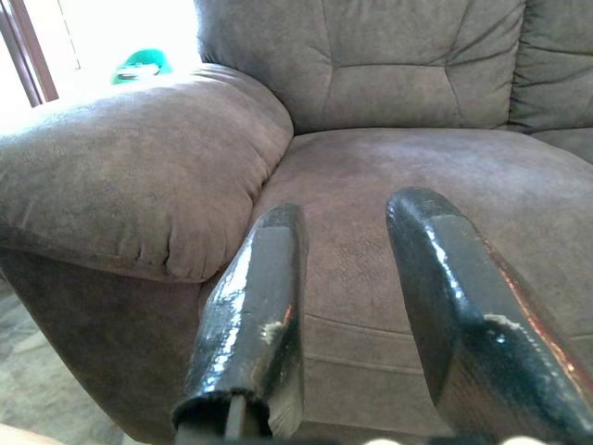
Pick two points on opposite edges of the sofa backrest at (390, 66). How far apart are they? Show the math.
Real size ≈ 58.2 cm
Opposite edges: (232, 66), (514, 66)
Size in pixels = 514 − 232 = 282 px
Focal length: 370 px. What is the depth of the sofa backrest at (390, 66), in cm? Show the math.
Depth = focal length × real size / size in pixels = 370 × 58.2 / 282 = 76.4 cm
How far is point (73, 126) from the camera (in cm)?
34.6
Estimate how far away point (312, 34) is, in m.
0.740
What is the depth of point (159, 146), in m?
0.363
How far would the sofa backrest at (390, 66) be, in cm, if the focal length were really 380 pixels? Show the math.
Depth = focal length × real size / size in pixels = 380 × 58.2 / 282 = 78.4 cm
